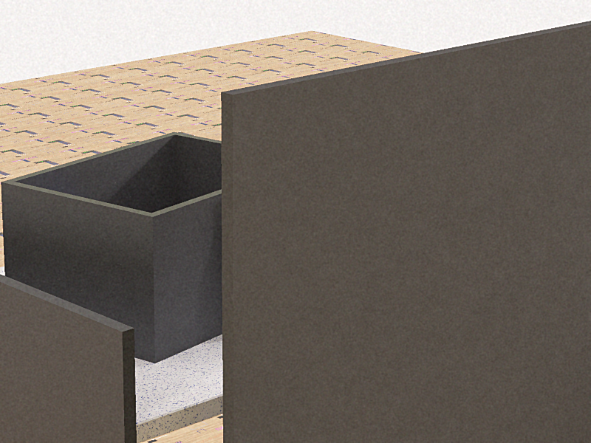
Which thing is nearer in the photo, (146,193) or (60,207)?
(60,207)

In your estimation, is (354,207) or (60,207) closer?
(354,207)

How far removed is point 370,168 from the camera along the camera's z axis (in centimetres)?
226.4

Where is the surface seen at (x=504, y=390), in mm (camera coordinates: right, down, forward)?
(299, 241, 2561)

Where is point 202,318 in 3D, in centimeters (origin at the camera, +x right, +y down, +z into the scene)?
(-13.7, 14.3, 264.7)

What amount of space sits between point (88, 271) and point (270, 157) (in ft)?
1.866

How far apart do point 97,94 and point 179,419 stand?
5.445 m

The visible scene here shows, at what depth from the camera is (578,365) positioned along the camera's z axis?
105.37 inches

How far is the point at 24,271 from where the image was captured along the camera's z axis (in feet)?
8.846

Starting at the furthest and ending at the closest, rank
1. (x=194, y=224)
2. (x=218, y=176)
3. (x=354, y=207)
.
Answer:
(x=218, y=176) > (x=194, y=224) > (x=354, y=207)

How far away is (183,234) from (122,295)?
12.6 centimetres

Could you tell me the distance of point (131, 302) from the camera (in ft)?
8.448

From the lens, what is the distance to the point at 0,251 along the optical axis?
5608 millimetres

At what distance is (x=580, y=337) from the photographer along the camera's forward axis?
2.664 m

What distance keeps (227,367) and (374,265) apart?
256 millimetres

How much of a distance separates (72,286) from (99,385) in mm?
313

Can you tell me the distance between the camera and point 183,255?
2583mm

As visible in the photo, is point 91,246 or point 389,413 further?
point 91,246

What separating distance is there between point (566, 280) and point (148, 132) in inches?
182.09

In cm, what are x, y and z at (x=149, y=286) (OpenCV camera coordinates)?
(-20.7, 9.3, 254.6)

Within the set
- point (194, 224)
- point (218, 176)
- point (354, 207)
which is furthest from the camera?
point (218, 176)

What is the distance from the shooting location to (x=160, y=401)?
2.439 m

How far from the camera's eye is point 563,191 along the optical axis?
2557 millimetres
